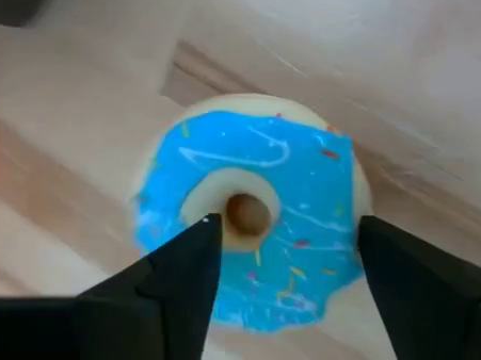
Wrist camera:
To line the hand up with the donut seen at 251,162, how far left or right, and how far up or down? I need it in centimetres. Count right and down as positive.
[-1.3, -2.1]
